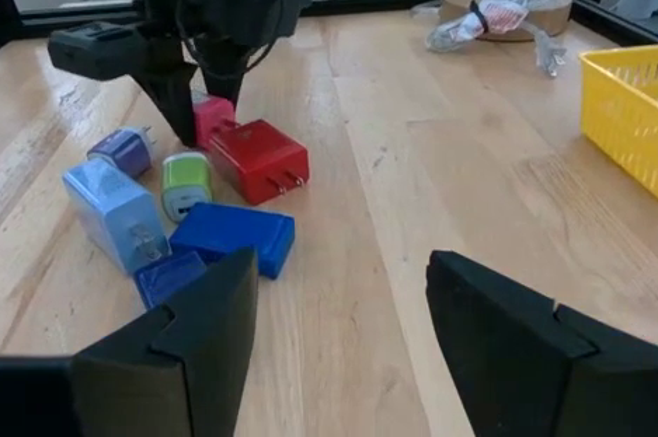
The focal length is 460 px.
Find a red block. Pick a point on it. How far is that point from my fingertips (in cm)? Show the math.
Where the fingertips would meet: pixel (340, 263), depth ≈ 10.9 cm
Red block: pixel (258, 157), depth ≈ 28.9 cm
Forward = object depth - fingertip depth = 28.9 - 10.9 = 18.0 cm
Right of the fingertips ≈ -3.5 cm
Down from the fingertips ≈ -3.7 cm
Straight-line distance = √(forward² + right² + down²) = √(18.0² + (-3.5)² + (-3.7)²) = 18.7 cm
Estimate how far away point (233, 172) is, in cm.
29.3
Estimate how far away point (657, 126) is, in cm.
25.0
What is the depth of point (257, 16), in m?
0.26
